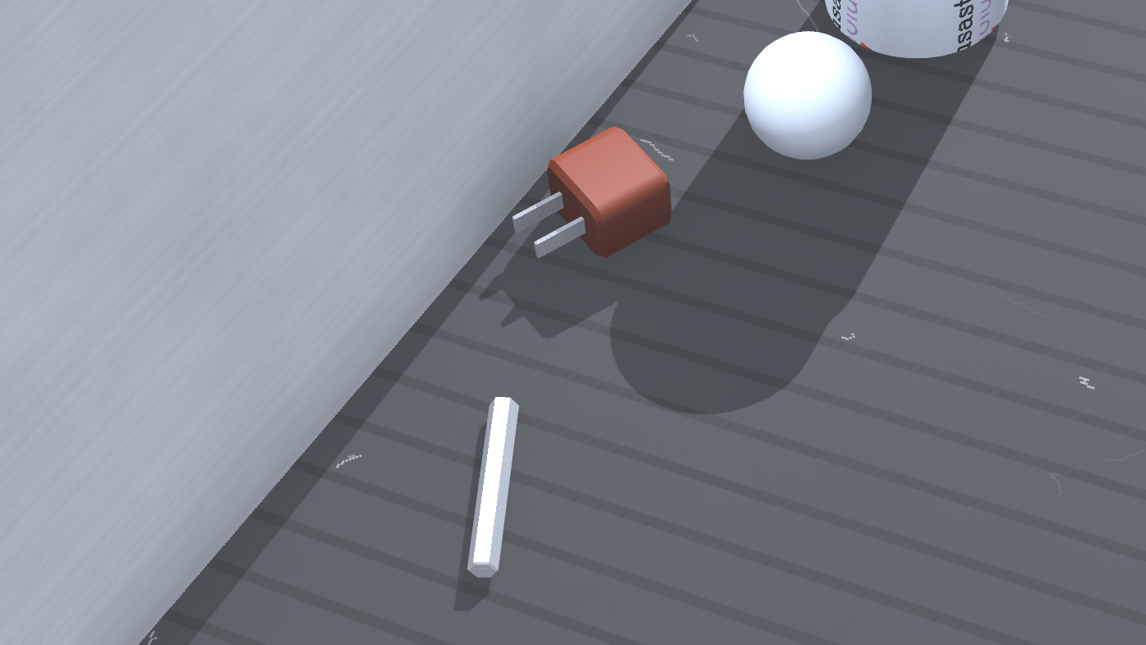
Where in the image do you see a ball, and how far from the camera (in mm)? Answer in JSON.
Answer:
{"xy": [807, 95], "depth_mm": 701}

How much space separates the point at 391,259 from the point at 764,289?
11.4 cm

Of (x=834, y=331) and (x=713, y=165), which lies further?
(x=713, y=165)

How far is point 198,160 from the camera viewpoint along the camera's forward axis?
0.573 m

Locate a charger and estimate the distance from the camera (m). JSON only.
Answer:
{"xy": [602, 196], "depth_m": 0.698}

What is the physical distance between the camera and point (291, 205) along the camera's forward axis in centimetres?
61.8

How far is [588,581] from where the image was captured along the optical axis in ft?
2.101

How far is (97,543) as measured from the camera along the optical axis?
60.2cm

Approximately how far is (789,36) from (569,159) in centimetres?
7.8

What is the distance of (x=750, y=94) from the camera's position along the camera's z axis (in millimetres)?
714

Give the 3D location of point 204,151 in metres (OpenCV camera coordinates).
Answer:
(-0.091, -0.043, 0.573)

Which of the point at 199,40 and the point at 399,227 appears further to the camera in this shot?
the point at 399,227

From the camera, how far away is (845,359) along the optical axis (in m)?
0.680

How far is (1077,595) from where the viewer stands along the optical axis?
624 mm

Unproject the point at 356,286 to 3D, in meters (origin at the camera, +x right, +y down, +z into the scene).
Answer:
(-0.062, -0.010, 0.665)

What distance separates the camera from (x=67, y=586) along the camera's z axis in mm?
599

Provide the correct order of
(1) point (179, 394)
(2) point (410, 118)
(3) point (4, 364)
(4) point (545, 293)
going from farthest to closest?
(4) point (545, 293)
(2) point (410, 118)
(1) point (179, 394)
(3) point (4, 364)

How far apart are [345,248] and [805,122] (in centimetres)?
15.1

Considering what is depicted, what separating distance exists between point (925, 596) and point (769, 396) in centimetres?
8.0
